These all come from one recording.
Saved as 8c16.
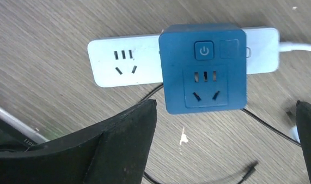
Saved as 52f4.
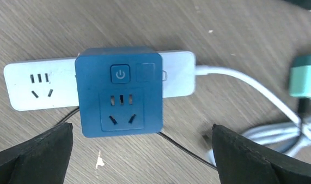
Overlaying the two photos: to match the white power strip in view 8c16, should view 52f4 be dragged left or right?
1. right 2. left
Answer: 1.
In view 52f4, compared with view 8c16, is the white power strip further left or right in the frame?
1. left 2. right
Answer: 1.
